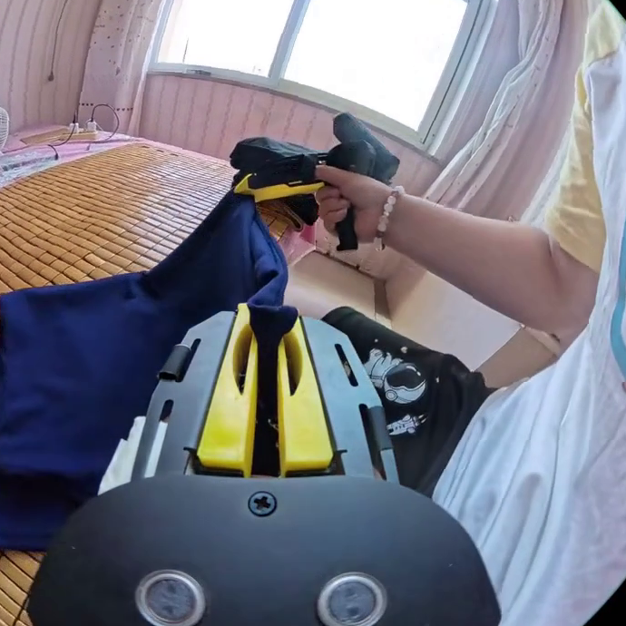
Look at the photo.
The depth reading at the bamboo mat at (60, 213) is 38.5 centimeters.
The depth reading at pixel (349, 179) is 27.5 centimeters.
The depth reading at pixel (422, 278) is 148.8 centimeters.
